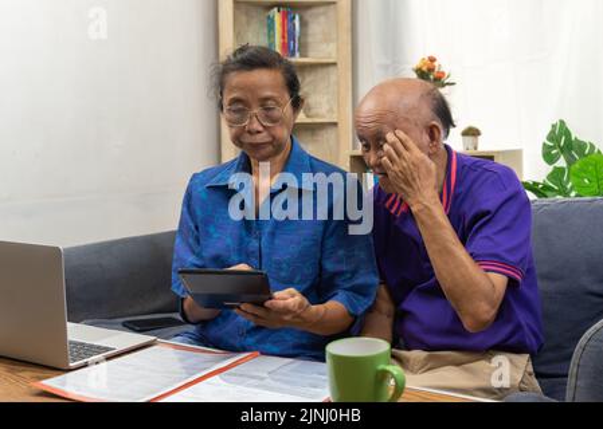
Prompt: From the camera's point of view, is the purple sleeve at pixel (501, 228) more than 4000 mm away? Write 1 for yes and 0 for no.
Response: 0

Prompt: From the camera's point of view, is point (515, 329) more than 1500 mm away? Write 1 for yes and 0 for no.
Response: 1

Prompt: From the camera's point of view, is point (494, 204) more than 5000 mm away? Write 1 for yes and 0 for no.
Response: 0

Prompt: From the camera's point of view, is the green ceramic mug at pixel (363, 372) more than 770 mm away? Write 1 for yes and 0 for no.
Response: 1

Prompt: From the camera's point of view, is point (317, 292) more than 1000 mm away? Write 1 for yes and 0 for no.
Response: 1

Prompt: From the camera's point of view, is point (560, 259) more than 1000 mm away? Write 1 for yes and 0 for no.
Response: 1

